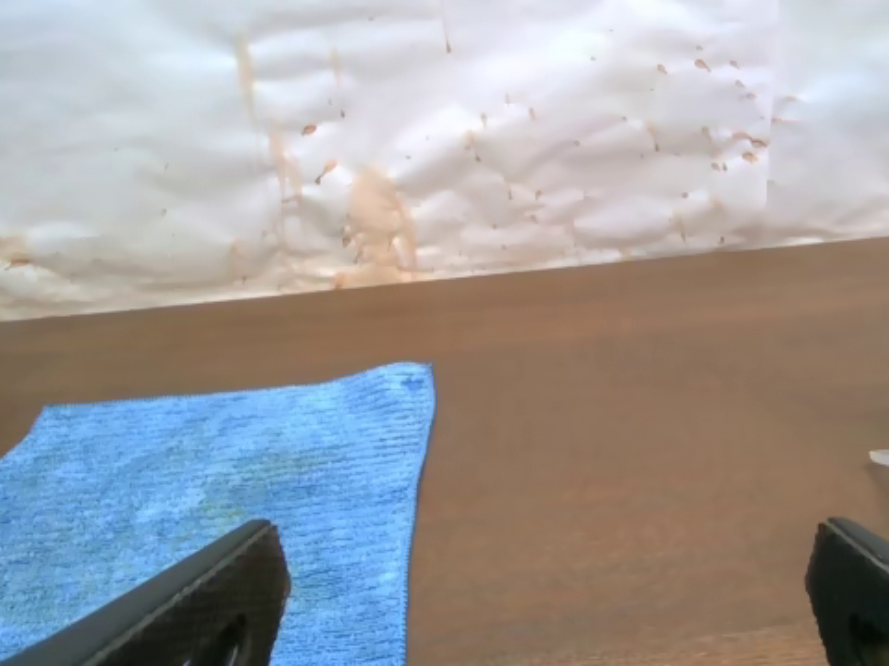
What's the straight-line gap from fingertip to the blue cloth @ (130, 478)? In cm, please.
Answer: approximately 39.4 centimetres
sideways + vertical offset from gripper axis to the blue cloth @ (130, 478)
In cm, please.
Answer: left 27.5 centimetres and down 18.1 centimetres
